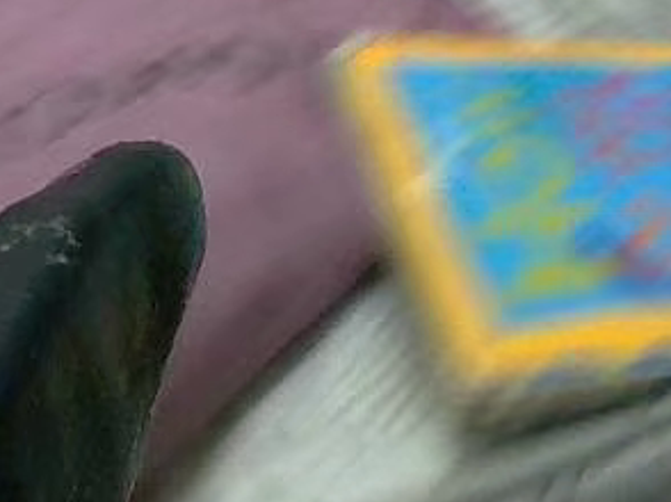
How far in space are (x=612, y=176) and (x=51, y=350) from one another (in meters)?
0.28

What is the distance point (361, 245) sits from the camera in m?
0.30

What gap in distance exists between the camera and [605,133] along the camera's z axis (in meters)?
0.34

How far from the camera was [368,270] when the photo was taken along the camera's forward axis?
0.31 metres

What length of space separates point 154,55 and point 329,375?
120 mm

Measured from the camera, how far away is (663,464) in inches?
10.67

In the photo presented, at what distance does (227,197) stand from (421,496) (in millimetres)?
96

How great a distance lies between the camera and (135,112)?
284 millimetres

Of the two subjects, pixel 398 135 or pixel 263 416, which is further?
pixel 398 135

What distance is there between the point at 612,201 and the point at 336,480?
0.441 ft

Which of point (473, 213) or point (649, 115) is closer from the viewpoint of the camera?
point (473, 213)

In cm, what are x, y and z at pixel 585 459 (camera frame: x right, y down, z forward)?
(7.1, 5.9, 26.5)

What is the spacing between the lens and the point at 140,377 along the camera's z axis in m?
0.09

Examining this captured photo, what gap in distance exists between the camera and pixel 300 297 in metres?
0.28

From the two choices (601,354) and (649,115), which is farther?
(649,115)

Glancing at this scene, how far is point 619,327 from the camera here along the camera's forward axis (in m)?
0.28

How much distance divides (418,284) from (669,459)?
89 millimetres

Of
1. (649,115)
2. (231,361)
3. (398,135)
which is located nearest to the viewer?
(231,361)

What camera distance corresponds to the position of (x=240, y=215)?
264 mm

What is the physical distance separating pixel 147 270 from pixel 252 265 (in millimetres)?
170

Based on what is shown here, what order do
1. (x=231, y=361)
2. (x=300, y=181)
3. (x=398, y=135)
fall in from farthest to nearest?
(x=398, y=135), (x=300, y=181), (x=231, y=361)

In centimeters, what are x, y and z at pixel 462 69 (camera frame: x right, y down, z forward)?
(4.9, -7.1, 35.7)

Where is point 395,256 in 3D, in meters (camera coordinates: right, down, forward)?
(0.019, 0.002, 0.289)
